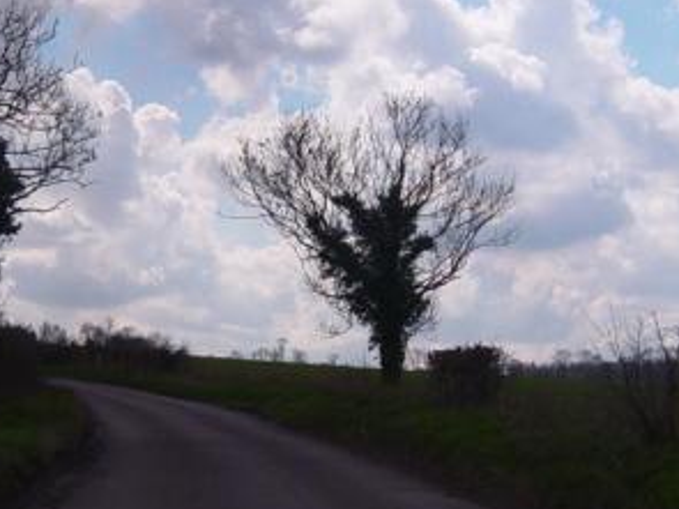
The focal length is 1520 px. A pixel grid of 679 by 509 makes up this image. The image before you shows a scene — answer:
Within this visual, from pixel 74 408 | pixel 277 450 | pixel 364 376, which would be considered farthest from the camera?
pixel 364 376

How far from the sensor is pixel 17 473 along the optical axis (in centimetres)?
2287

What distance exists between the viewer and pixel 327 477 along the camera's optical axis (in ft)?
82.3

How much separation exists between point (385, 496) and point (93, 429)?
17.3m

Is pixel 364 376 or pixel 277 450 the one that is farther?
pixel 364 376

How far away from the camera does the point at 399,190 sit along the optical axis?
159ft

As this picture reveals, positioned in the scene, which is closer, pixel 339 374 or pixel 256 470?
pixel 256 470

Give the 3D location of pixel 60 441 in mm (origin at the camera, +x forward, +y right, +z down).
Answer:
(30211, -5511, 3686)

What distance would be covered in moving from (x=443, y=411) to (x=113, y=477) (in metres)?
11.2

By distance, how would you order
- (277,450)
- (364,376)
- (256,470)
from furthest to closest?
1. (364,376)
2. (277,450)
3. (256,470)

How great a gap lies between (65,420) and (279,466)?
981cm

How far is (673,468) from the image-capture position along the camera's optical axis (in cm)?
1893

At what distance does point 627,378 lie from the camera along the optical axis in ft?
71.7

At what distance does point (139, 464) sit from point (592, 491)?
34.4 feet

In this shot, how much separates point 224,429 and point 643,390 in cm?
1970

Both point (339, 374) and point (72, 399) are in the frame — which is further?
point (339, 374)

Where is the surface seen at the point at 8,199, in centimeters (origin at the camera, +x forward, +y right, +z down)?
(3366, -734, -122)

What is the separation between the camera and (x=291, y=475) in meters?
25.2

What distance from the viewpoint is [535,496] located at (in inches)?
851

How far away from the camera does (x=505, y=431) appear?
27538 mm

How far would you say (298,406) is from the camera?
4739cm

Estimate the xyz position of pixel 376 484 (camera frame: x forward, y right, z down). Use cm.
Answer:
(2427, 58, 365)

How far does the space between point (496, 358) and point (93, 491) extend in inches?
583
